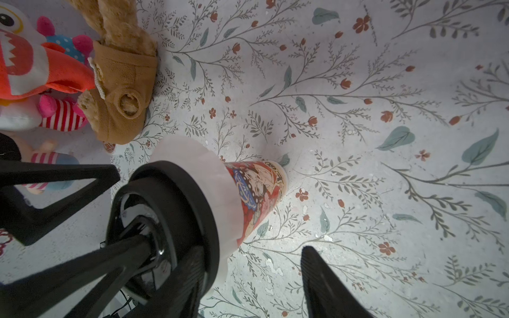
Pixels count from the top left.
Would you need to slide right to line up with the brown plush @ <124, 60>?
No

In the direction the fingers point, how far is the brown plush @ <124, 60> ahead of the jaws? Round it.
Estimated 29 centimetres.

